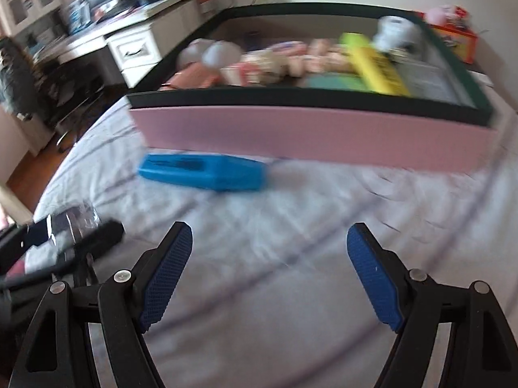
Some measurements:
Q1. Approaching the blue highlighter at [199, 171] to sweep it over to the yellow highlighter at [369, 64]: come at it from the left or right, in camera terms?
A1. Left.

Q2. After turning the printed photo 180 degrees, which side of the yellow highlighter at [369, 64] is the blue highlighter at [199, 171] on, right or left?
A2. Right.

